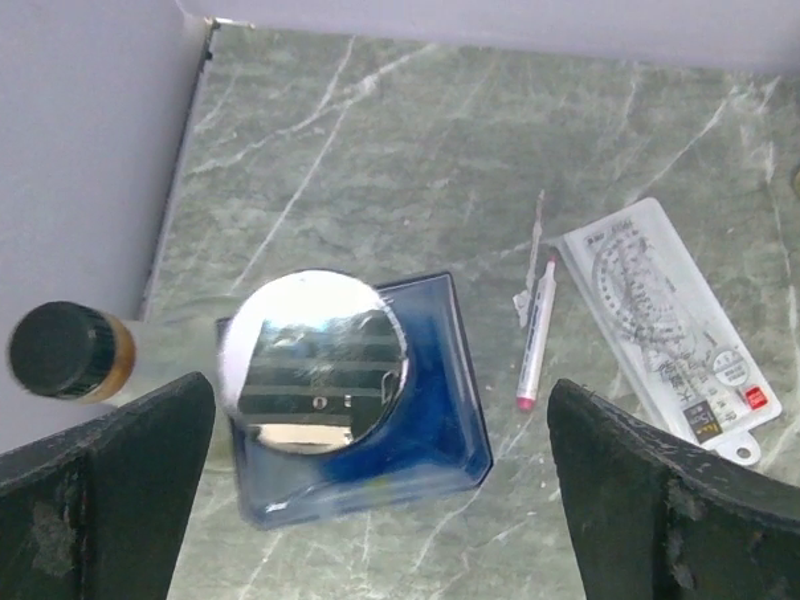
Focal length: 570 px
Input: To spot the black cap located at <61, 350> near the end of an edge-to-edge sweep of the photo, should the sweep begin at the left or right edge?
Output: right
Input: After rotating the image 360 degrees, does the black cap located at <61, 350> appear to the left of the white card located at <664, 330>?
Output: yes
